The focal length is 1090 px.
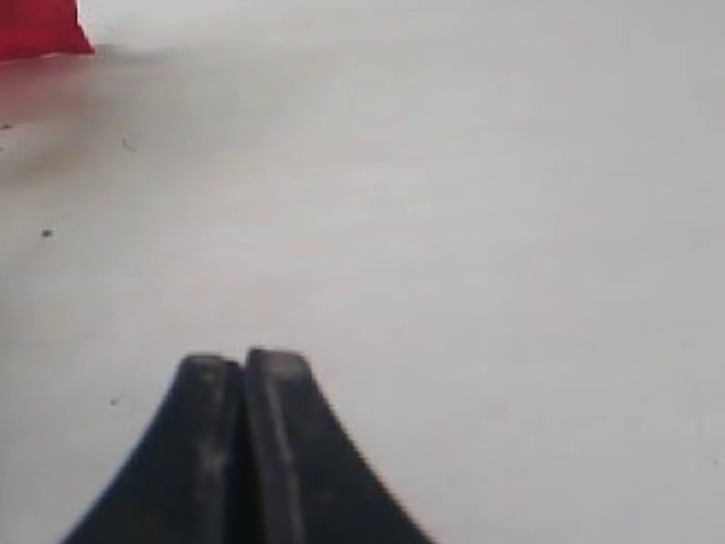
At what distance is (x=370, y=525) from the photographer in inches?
3.34

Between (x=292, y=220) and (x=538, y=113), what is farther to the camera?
(x=538, y=113)

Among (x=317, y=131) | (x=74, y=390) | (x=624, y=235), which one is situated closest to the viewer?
(x=74, y=390)

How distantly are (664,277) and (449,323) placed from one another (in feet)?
0.25

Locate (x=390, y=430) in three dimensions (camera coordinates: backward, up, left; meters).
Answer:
(-0.341, -0.047, -0.008)

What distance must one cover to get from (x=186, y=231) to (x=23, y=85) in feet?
0.46

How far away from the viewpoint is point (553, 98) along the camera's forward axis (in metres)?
0.47

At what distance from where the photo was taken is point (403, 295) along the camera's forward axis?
383mm

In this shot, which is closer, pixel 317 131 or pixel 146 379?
pixel 146 379

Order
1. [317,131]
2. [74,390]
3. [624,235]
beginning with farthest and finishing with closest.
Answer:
[317,131] > [624,235] > [74,390]

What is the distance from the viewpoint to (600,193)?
16.62 inches

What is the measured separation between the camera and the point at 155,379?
1.172 ft

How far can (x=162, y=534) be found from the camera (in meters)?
0.08

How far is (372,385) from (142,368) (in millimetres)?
76

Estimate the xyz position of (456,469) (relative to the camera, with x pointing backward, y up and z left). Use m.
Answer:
(-0.330, -0.056, -0.026)

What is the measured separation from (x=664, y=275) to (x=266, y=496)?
0.32 meters

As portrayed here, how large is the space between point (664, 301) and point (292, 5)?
253 mm

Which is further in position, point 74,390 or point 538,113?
point 538,113

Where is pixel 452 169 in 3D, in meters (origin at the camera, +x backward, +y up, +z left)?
(-0.435, 0.041, -0.035)

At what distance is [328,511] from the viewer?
0.282 ft

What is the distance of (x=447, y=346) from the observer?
36.6 cm

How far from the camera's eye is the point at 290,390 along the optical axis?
0.351 ft

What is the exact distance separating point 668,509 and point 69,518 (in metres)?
0.17
